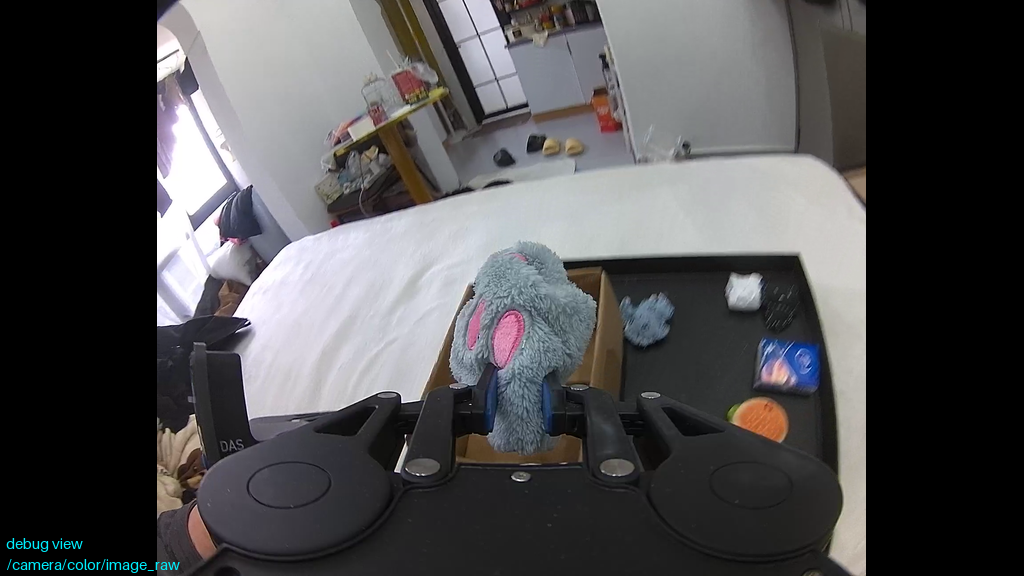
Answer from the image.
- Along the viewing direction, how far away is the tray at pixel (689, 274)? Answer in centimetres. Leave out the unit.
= 39.6
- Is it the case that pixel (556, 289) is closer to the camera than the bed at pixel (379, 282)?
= Yes.
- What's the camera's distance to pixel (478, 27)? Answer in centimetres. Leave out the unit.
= 238.6
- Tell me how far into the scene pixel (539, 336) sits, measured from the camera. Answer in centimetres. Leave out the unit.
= 12.1
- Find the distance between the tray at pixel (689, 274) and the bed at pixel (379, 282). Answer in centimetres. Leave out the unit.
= 60.1
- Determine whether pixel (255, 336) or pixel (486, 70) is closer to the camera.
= pixel (255, 336)
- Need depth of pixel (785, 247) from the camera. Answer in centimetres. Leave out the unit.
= 37.2
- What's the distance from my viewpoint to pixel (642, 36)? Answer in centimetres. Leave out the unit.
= 108.0
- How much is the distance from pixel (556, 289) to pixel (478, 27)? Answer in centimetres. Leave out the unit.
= 340.5
